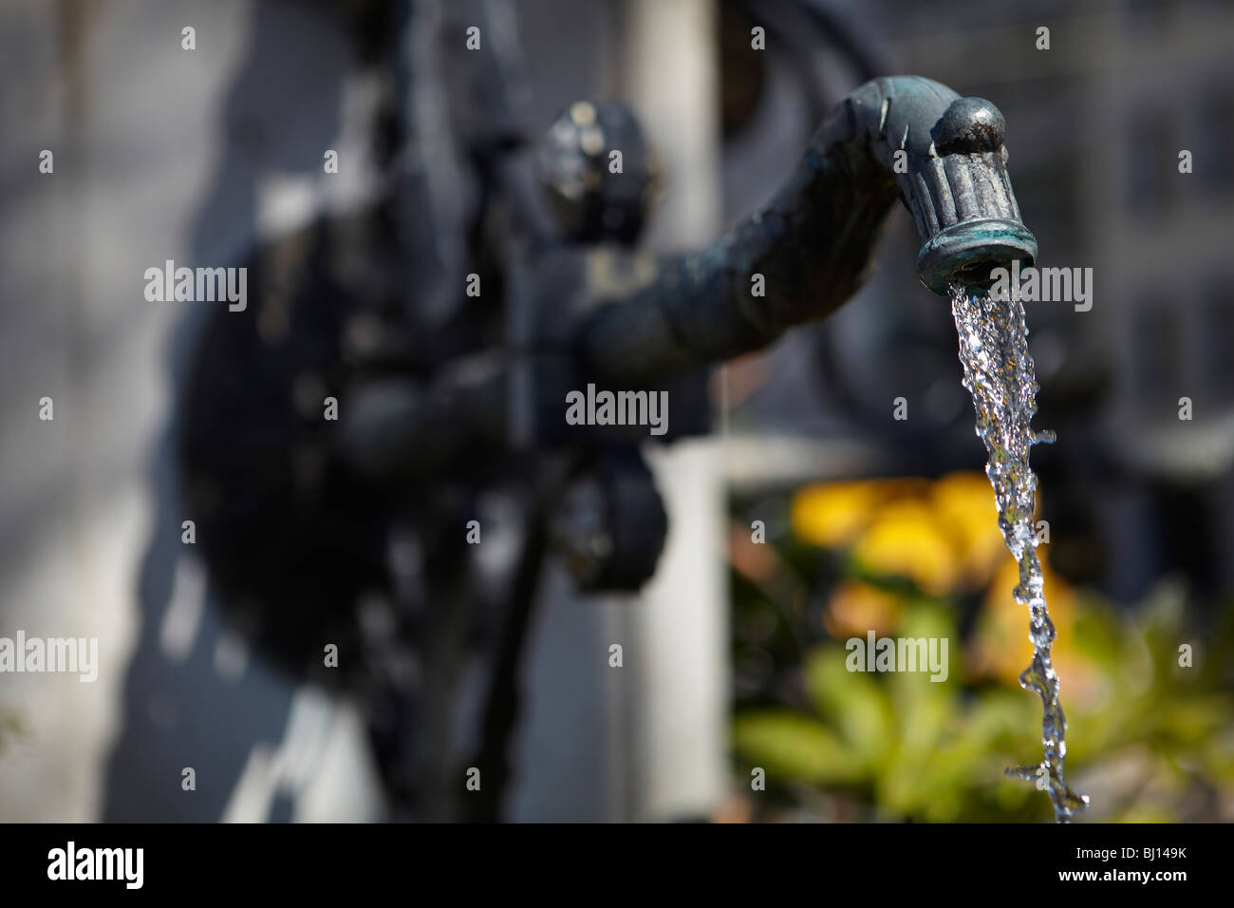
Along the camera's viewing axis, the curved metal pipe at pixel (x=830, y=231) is 0.657 meters out.
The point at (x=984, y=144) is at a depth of 0.586 meters.
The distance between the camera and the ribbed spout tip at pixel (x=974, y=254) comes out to 0.579 meters.
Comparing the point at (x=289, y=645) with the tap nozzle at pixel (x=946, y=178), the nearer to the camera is the tap nozzle at pixel (x=946, y=178).
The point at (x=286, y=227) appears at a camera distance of 0.952 meters.
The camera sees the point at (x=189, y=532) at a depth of 0.905 meters.
